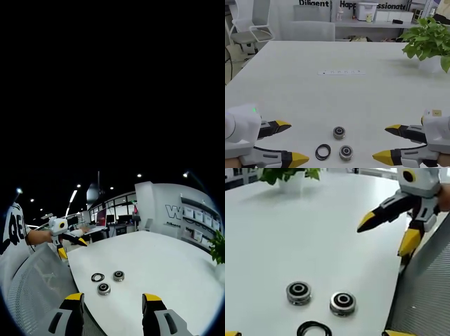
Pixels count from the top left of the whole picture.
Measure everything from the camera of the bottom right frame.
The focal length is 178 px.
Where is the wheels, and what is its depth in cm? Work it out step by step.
Pixel: (300, 293)
Opposite edges: (286, 293), (310, 293)
Apparent span = 310 − 286 = 24 px
Actual span ≈ 4.0 cm
Depth = focal length × actual span ÷ apparent span = 178 × 4.0 ÷ 24 = 29.7 cm
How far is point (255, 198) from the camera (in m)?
0.859
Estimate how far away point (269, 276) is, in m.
0.346
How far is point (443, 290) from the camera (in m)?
0.216
